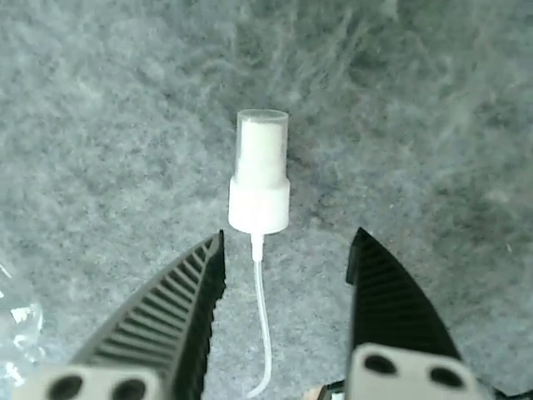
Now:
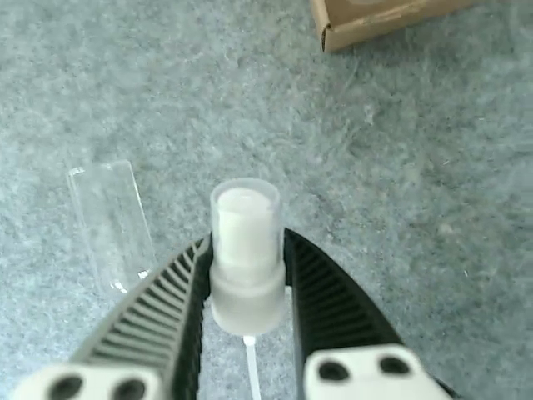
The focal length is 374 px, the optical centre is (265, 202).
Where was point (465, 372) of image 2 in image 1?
[485, 353]
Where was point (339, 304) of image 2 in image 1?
on the gripper
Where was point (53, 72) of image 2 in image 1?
out of view
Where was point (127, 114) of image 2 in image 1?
out of view
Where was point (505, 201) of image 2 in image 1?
out of view
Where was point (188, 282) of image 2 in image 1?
on the gripper
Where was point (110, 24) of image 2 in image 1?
out of view
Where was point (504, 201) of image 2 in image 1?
out of view
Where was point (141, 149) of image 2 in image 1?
out of view
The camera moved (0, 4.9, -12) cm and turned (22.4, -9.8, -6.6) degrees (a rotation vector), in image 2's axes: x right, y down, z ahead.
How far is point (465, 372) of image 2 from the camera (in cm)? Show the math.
In image 1: (485, 353)
Lens distortion: small
With the camera's turn undone = (485, 353) rotated by (-22.4, 9.8, 6.6) degrees = (645, 664)
Parallax in y = 664 - 372 = 292 px
Pixels from centre = 664 - 202 = 462 px
Depth = (focal length * move down - pixels from centre * move ahead) / parallax = (374 * 4.9 - 462 * (-12)) / 292 = (1832.6 - (-5544)) / 292 = 7376.6 / 292 = 25.3 cm
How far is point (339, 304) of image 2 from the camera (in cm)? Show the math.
In image 1: it moves with the camera, so can't triangulate
Estimated depth ≈ 9.9 cm
